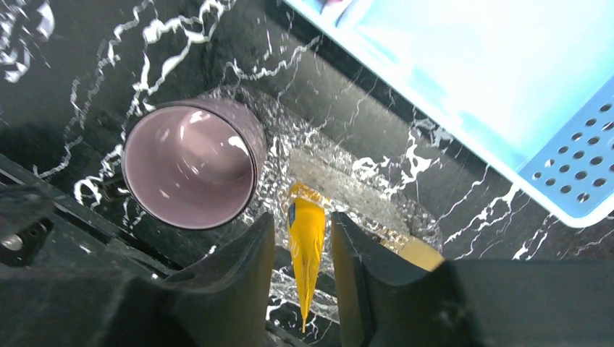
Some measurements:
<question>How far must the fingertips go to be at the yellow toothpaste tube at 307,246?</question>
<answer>I'd put it at 4.5 cm.</answer>
